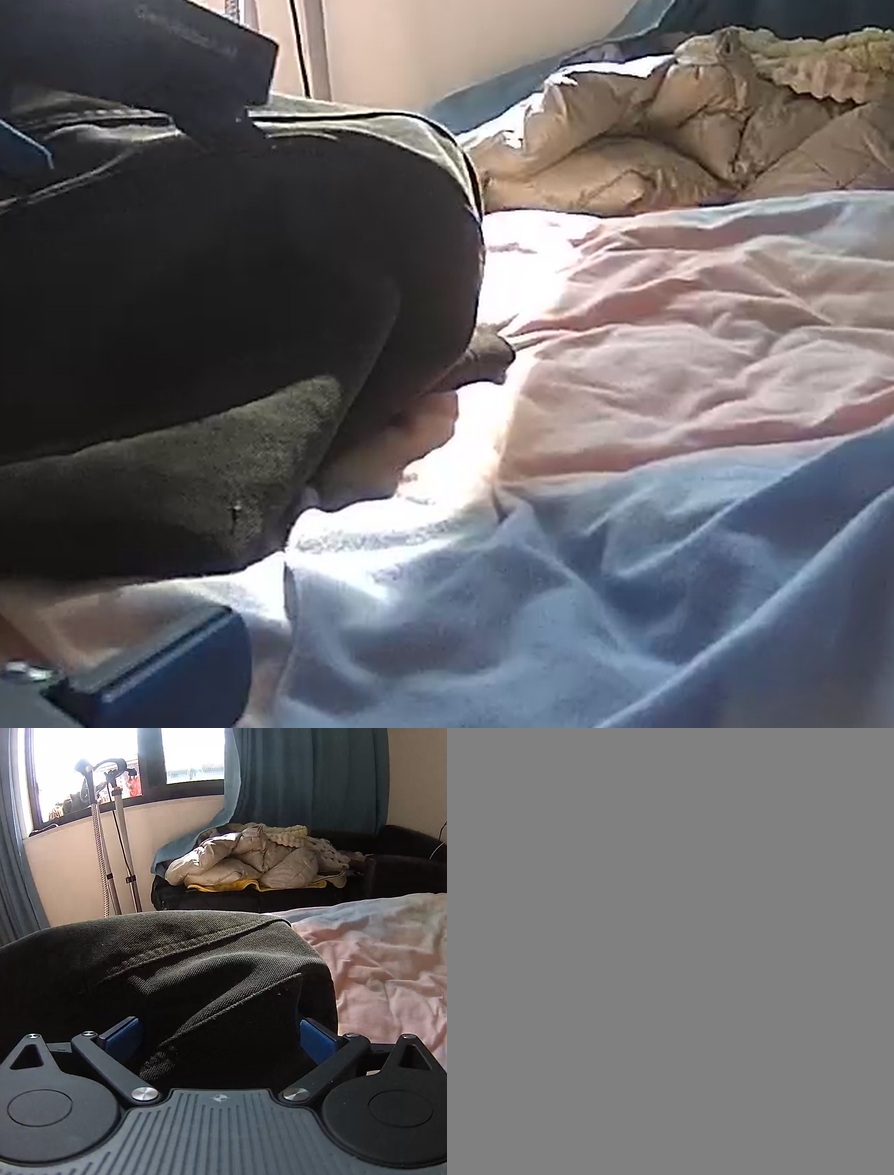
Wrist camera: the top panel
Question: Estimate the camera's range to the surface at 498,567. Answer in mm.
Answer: Approx. 271mm

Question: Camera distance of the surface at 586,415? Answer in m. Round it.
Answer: Approx. 0.38m

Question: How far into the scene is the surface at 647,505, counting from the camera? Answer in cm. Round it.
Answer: Approx. 30cm

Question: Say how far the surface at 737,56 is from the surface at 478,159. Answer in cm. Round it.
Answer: Approx. 34cm

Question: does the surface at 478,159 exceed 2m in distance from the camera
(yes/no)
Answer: No

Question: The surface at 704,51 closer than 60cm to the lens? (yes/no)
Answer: No

